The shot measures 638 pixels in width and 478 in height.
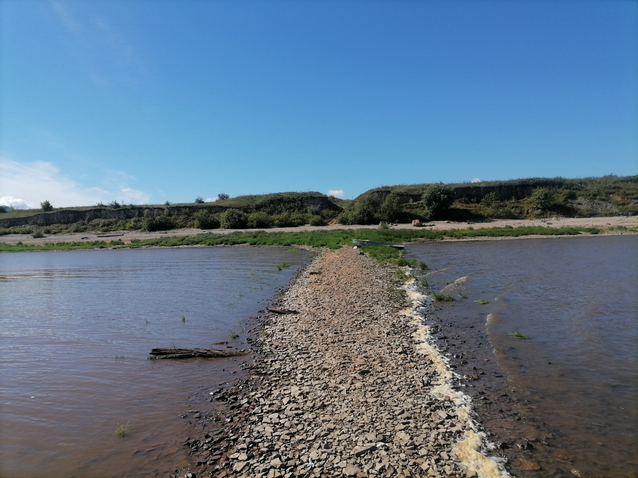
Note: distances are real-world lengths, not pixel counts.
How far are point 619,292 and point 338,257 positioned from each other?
604 inches

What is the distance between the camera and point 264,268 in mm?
23766

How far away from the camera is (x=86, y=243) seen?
5244 cm

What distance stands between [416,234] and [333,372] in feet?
120

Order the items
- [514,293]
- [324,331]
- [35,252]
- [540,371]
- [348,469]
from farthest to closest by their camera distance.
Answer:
[35,252] → [514,293] → [324,331] → [540,371] → [348,469]

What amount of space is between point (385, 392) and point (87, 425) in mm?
5180

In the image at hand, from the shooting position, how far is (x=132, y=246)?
48469 millimetres

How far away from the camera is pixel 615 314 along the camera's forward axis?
10.9 metres

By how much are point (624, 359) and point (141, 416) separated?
10004 mm

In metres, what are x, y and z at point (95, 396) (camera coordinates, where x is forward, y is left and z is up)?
(7.08, 4.46, -3.16)

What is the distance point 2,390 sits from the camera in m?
7.50

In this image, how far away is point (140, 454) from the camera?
17.1ft

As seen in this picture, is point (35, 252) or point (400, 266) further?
point (35, 252)

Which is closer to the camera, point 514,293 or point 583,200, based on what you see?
point 514,293

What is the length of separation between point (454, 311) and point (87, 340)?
37.3 ft

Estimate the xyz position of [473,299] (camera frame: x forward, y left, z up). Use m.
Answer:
(13.37, -5.84, -2.30)

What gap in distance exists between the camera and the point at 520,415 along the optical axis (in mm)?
5691

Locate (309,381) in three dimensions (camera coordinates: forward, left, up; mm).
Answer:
(6855, 190, -2761)

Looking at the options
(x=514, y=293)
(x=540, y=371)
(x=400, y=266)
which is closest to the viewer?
(x=540, y=371)

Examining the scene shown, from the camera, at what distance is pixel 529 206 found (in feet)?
185

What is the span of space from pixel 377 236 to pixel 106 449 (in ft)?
109

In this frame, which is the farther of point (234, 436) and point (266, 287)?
point (266, 287)

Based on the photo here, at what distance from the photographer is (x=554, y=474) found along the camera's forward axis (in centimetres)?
440
